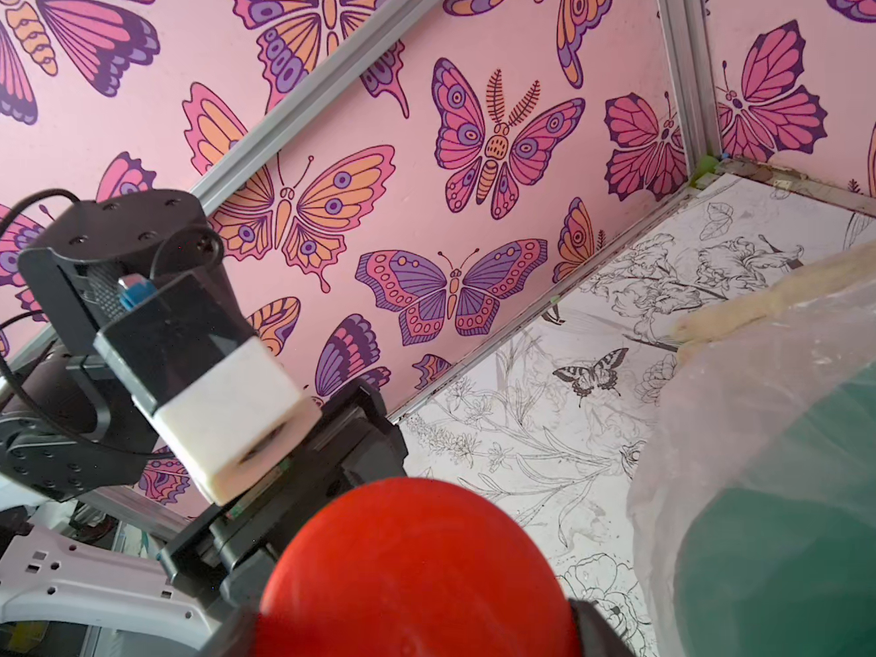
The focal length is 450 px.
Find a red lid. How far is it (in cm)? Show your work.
Location: (419, 648)
Edges: (258, 630), (574, 630)
Span in the image = 574 - 258 = 316 px
True span: about 5.9 cm
Depth = focal length * true span / span in the image = 450 * 5.9 / 316 = 8.4 cm
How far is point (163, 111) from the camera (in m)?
0.484
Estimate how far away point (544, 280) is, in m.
0.726
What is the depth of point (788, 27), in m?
0.469
